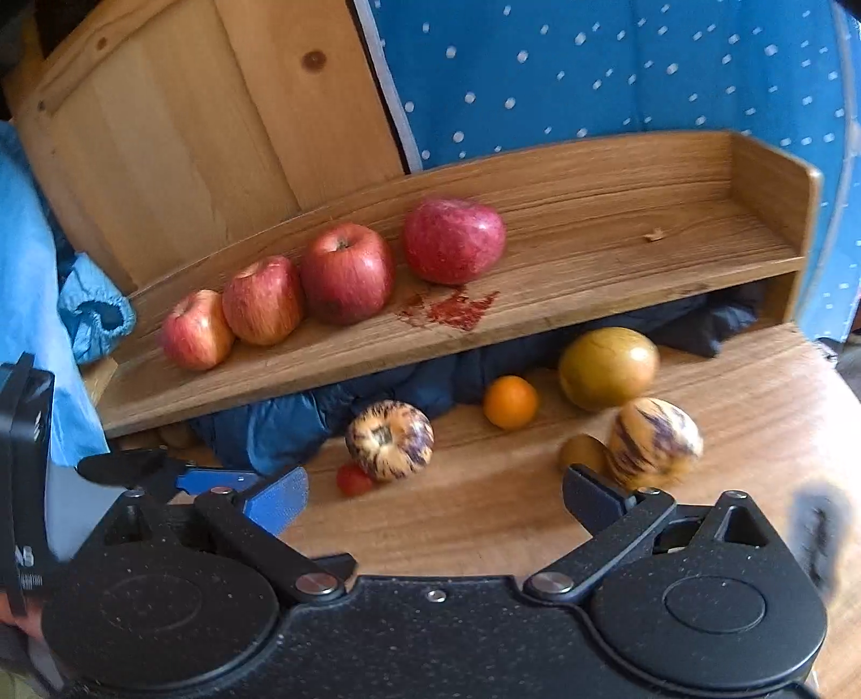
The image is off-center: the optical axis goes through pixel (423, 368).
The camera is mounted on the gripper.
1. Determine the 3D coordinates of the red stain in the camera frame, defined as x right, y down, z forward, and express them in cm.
(1.5, -3.8, 25.8)
